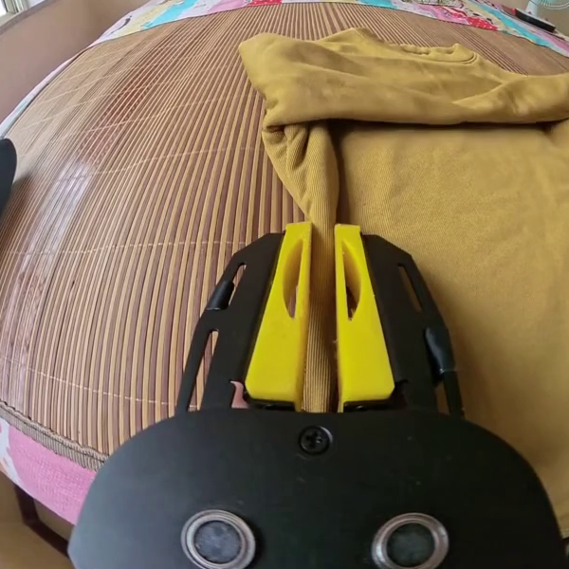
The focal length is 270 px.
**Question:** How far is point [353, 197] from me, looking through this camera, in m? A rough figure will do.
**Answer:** 0.20 m.

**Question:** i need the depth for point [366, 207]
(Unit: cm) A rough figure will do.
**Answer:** 19 cm.

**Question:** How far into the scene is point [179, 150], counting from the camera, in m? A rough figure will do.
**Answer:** 0.26 m.

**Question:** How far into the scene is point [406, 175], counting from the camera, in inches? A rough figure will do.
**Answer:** 8 in.

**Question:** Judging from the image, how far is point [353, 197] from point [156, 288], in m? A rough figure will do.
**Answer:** 0.17 m.

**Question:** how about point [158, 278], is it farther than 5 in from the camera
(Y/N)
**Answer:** Y.

